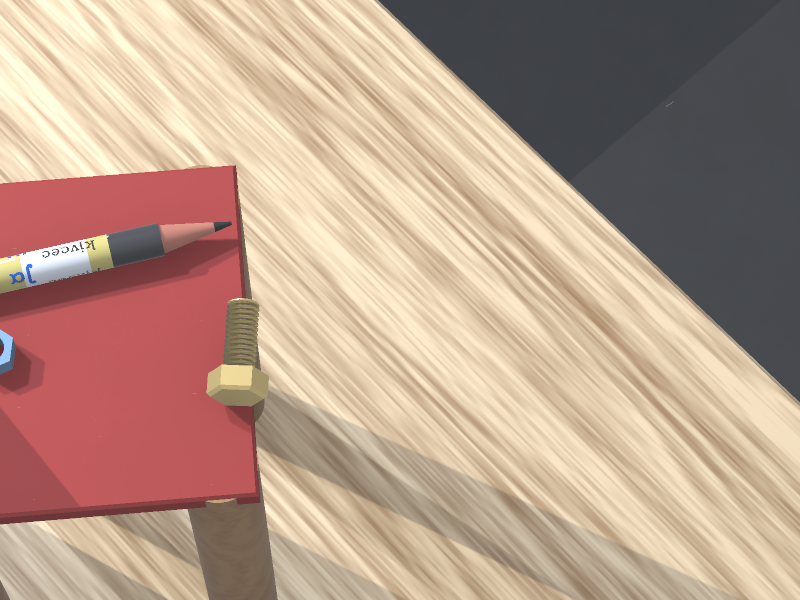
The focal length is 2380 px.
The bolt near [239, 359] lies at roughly 69.6 cm from the camera.
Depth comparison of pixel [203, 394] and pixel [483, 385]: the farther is pixel [483, 385].
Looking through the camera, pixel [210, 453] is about 69.8 cm away.
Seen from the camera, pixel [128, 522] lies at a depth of 87.7 cm.
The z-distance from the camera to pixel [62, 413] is 70.2 cm.
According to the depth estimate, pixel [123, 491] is 69.3 cm from the camera.
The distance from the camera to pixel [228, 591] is 78.1 cm.
